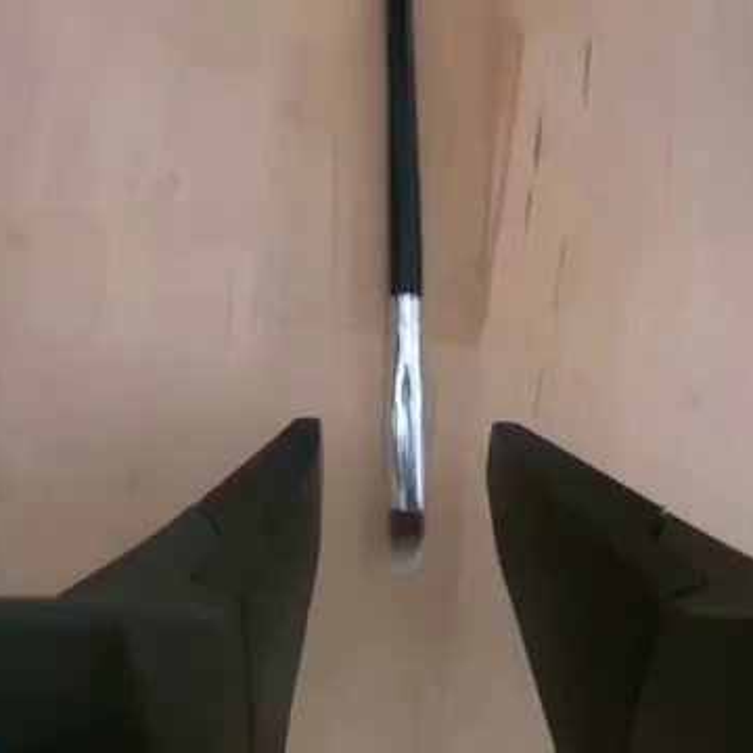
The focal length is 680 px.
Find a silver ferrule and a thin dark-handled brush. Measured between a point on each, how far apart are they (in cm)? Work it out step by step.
Silver ferrule: at (406, 304), depth: about 13.6 cm
Thin dark-handled brush: at (406, 201), depth: about 13.6 cm
Difference across the image: about 2.1 cm
Depth difference = 13.6 - 13.6 = 0.0 cm
Distance = sqrt(difference across the image^2 + depth difference^2) = sqrt(2.1^2 + 0.0^2) = 2.1 cm
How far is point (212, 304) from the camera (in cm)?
12.7
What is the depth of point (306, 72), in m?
0.14
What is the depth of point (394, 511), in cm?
13.2
